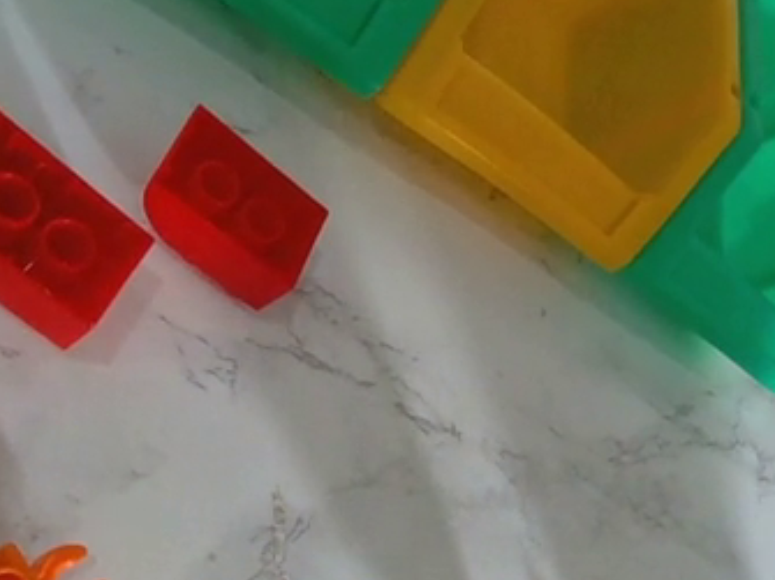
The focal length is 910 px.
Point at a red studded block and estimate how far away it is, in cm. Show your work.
Pixel: (223, 204)
Endpoints: (165, 158), (301, 272)
Apparent size = sqrt((301 - 165)**2 + (272 - 158)**2) = 177 px
Real size ~ 4.7 cm
Distance = focal length * real size / apparent size = 910 * 4.7 / 177 = 24.2 cm
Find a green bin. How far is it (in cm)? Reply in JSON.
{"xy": [350, 19], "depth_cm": 26.7}
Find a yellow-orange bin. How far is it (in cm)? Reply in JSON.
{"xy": [572, 72], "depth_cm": 40.1}
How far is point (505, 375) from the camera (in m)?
0.334
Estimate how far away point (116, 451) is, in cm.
23.3
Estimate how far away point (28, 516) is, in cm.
21.5
